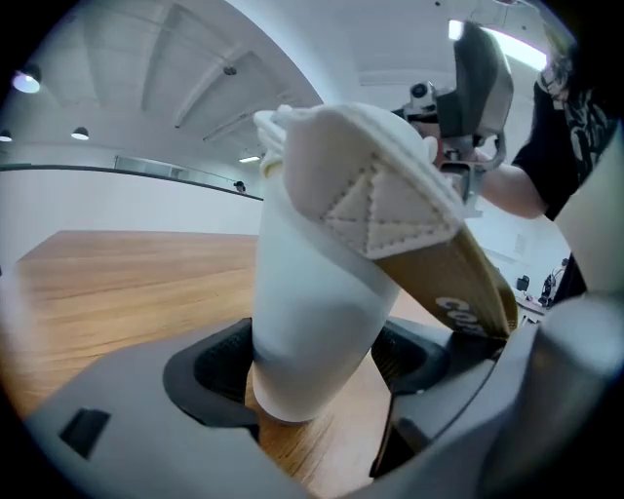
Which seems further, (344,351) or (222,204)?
(222,204)

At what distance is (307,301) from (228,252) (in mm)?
483

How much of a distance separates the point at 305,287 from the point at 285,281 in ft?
0.041

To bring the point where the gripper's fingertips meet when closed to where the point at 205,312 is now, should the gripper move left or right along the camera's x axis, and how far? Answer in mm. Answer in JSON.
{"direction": "left", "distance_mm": 164}

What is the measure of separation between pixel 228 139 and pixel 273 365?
6.745m

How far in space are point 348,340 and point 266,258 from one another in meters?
0.075

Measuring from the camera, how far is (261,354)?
10.1cm

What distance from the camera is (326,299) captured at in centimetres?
7.6

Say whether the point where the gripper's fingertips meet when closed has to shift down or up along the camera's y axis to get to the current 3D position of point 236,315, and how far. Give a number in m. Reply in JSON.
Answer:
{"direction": "down", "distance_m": 0.048}

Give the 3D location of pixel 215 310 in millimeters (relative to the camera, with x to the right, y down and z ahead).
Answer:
(-145, 95, 192)

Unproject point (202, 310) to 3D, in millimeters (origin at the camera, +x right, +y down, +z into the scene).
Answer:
(-163, 93, 181)

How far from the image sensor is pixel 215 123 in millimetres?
3358

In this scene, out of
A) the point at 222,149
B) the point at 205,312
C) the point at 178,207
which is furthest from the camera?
the point at 222,149

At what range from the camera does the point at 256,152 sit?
16.494ft

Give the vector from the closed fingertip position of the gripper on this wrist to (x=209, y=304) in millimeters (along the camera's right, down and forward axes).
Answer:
(-171, 37, 89)

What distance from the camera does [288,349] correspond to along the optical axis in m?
0.090

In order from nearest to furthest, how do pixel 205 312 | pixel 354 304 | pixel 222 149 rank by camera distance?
pixel 354 304
pixel 205 312
pixel 222 149

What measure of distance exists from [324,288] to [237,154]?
7.431 m

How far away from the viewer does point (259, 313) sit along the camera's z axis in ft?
0.320

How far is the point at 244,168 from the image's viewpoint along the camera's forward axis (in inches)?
220.11

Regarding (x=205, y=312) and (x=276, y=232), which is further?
(x=205, y=312)

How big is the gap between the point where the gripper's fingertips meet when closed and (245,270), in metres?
0.317

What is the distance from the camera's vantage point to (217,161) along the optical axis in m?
4.993

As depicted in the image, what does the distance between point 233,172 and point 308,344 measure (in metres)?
7.336

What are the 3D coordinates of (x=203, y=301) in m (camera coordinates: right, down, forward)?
(-0.175, 0.087, 0.200)

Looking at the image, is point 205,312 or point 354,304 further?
point 205,312

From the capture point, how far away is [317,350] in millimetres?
86
